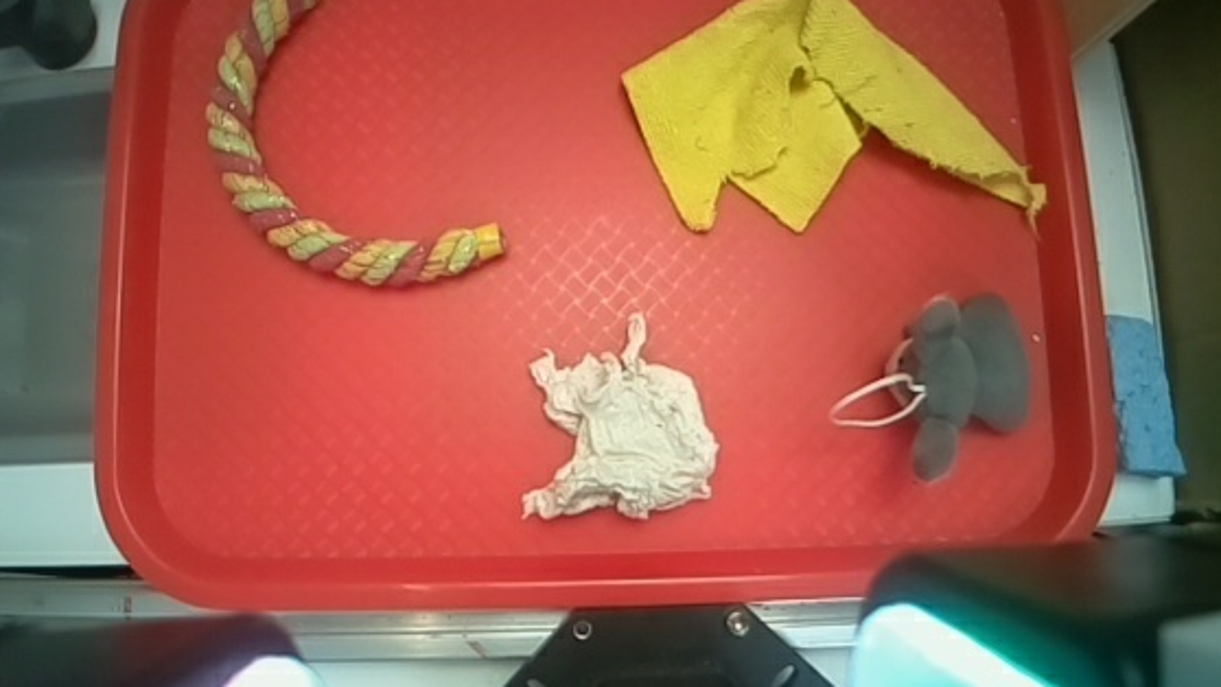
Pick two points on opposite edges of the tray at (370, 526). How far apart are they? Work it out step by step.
Physical size ~ 41.6 cm
Edges: (103, 249), (1092, 249)
Size in pixels = 1092 - 103 = 989 px
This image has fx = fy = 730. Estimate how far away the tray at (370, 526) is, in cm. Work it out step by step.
Distance = focal length * physical size / size in pixels = 730 * 41.6 / 989 = 30.7 cm
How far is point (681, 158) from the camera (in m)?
0.304
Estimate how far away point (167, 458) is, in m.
0.296
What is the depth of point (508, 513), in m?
0.295
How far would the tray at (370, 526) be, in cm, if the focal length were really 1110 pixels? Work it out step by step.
Distance = focal length * physical size / size in pixels = 1110 * 41.6 / 989 = 46.7 cm
